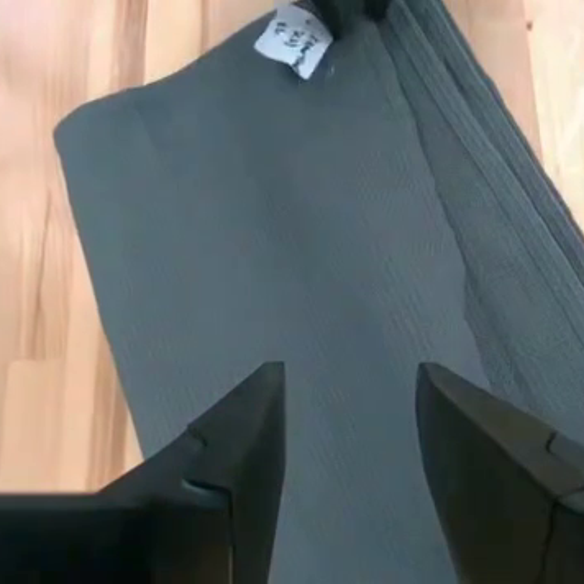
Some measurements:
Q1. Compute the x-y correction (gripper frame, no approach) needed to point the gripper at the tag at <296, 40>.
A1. 1.7 centimeters left, then 8.4 centimeters up

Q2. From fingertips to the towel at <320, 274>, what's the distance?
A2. 17.6 centimeters

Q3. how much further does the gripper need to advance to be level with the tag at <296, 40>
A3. 23.9 centimeters

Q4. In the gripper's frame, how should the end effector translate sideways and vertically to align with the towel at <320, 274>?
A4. 0.3 centimeters left, then 3.5 centimeters down

